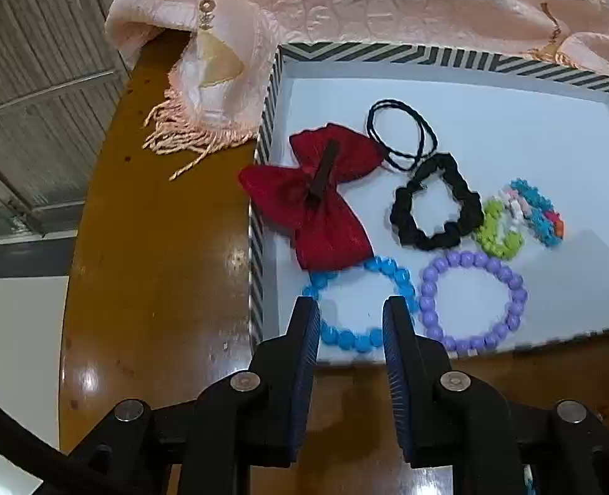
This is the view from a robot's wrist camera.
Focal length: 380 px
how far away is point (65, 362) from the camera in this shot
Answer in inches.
8.4 inches, roughly.

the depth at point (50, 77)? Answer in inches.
Estimated at 25.4 inches.

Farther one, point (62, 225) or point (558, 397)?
Point (62, 225) sits farther back.

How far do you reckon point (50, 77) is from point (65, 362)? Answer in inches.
My estimate is 28.8 inches.

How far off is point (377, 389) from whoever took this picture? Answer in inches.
It's roughly 7.9 inches from the lens.

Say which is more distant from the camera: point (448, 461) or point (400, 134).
Point (400, 134) sits farther back.

